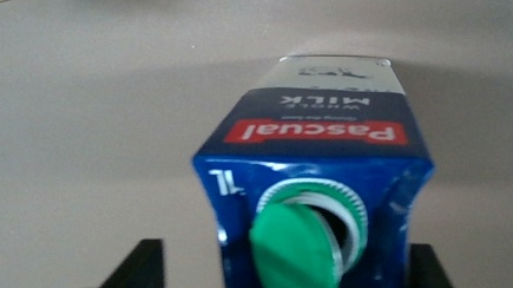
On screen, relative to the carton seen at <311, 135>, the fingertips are lower.
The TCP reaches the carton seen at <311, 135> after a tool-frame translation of 0.010 m to the right, 0.057 m up and 0.041 m back.
